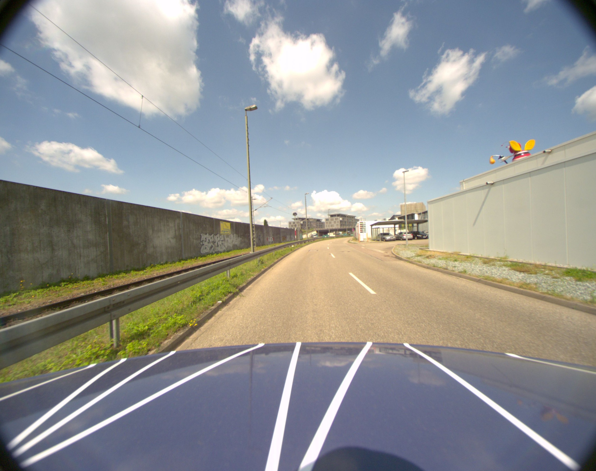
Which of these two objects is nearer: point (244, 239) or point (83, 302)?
point (83, 302)

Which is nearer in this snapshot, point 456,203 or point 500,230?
point 500,230

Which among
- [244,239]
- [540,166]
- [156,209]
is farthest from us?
[244,239]

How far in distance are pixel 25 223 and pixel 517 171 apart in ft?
68.5

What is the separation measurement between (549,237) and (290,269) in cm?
925

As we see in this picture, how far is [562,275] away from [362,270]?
19.6ft

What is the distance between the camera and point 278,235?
49730 millimetres

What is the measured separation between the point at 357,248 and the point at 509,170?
1477 centimetres

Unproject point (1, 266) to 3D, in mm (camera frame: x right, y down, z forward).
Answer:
(-10330, 991, 7256)

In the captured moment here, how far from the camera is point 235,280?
7.06 m

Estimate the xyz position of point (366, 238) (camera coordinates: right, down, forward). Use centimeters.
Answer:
(1167, 13, 3637)

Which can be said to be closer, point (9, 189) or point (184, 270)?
point (9, 189)

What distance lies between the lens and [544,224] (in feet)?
22.5

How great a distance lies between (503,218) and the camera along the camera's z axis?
8.33 m

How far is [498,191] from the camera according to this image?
8.50 m

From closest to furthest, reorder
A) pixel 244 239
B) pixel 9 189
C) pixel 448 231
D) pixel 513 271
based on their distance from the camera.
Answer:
1. pixel 513 271
2. pixel 9 189
3. pixel 448 231
4. pixel 244 239

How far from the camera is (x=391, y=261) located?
12670 millimetres

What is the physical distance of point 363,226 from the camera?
3447cm

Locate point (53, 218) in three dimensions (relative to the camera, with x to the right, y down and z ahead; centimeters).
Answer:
(-1029, -79, 875)

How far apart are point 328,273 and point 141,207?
491 inches

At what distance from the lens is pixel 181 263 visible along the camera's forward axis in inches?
626

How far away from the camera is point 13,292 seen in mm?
7507

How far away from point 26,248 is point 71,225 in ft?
5.96
